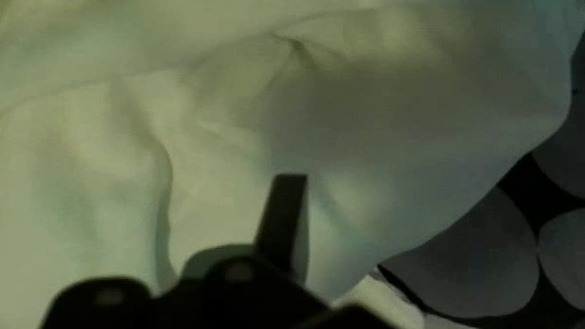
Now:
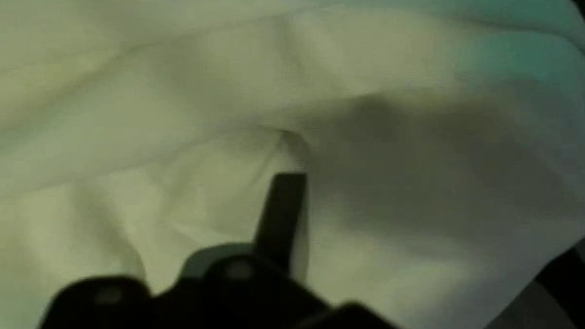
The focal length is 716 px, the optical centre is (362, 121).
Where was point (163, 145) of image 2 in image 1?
[199, 47]
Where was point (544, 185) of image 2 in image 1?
[528, 87]
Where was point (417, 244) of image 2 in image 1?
[420, 137]
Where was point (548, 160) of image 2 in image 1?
[532, 65]
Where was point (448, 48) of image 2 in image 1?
out of view
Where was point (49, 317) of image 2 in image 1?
on the gripper
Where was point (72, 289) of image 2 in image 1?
on the gripper
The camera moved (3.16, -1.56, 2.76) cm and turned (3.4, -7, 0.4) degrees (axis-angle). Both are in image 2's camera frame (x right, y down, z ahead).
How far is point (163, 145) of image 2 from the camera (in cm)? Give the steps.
Same point in image 1: (199, 47)
Lens distortion: small
With the camera's turn undone = (199, 47) rotated by (-3.4, 7, -0.4) degrees = (289, 92)
Shift in x = 289 - 163 = 126 px
Pixels from centre = 289 - 362 = -73 px
Depth = (focal length * move right - pixels from centre * move ahead) / shift = (716 * 3.16 - (-73) * 2.76) / 126 = (2262.56 - (-201.48)) / 126 = 2464.04 / 126 = 19.6 cm
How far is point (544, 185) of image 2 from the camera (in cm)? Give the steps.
Same point in image 1: (528, 87)
Lens distortion: small
With the camera's turn undone = (528, 87) rotated by (-3.4, 7, -0.4) degrees = (623, 128)
Shift in x = 623 - 544 = 79 px
Pixels from centre = 623 - 362 = 261 px
Depth = (focal length * move right - pixels from centre * move ahead) / shift = (716 * 3.16 - 261 * 2.76) / 79 = (2262.56 - 720.36) / 79 = 1542.2 / 79 = 19.5 cm
